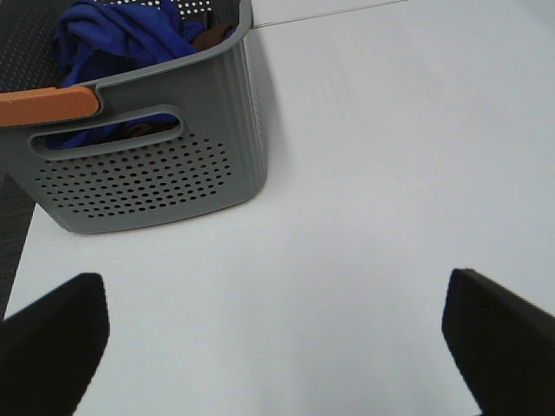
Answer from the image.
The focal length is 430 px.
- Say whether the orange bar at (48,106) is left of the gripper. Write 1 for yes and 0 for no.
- 1
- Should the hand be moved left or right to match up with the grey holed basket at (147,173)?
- left
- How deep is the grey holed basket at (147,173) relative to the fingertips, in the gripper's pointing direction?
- 26.8 centimetres
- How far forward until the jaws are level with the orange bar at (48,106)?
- 20.8 centimetres
